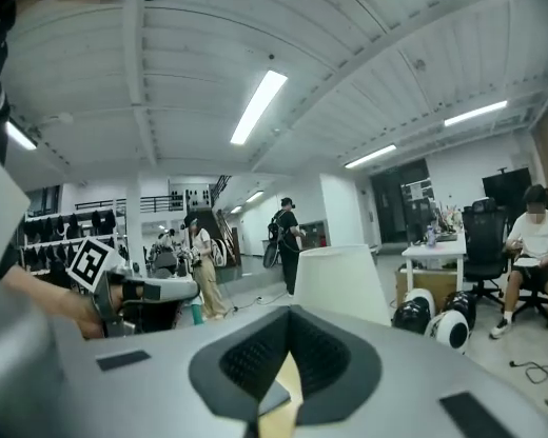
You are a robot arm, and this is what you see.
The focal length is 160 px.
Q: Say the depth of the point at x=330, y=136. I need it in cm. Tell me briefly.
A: Close to 297 cm.
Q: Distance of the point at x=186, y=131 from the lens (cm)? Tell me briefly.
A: 228 cm from the camera.
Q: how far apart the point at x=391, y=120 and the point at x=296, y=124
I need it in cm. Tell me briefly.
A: Just about 194 cm.
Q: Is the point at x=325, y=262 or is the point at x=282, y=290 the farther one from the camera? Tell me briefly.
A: The farther one is the point at x=282, y=290.
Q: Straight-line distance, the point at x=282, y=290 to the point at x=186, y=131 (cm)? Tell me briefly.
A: I'd say 346 cm.
